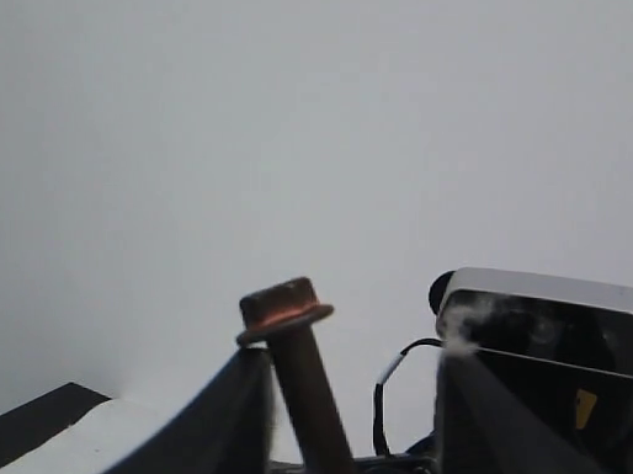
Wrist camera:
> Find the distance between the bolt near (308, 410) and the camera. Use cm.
10.9cm
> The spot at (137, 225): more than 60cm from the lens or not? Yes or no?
yes
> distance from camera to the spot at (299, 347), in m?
0.106m
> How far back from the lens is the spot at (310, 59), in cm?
61.6cm
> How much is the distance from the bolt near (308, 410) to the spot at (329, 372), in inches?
23.8in
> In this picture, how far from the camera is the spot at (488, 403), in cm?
9.3cm
